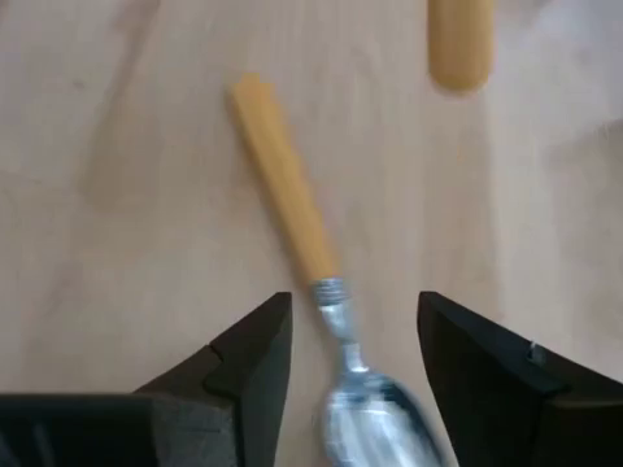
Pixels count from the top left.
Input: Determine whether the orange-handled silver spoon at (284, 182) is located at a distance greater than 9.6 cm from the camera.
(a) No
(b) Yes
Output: b
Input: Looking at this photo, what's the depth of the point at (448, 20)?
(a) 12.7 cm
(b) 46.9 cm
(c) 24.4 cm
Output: a
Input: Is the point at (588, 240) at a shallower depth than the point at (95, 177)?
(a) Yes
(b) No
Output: b
